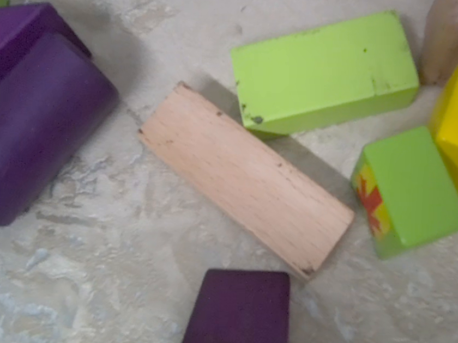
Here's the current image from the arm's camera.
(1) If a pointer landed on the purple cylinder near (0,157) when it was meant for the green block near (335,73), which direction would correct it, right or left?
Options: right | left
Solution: right
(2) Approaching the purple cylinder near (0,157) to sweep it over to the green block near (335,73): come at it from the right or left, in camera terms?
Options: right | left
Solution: left
